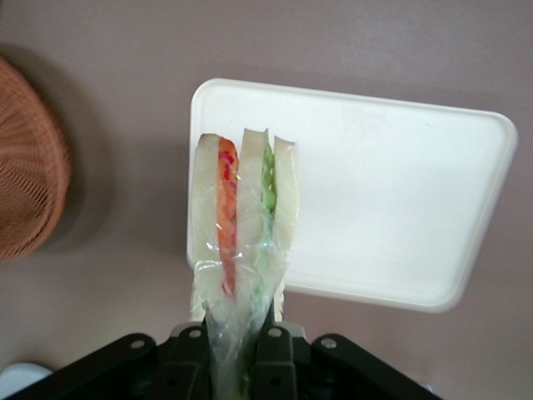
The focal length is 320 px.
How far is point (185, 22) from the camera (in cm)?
36.9
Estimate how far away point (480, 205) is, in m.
0.39
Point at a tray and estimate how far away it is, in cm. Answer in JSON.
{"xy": [400, 209], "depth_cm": 40.8}
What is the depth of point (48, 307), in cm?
52.8
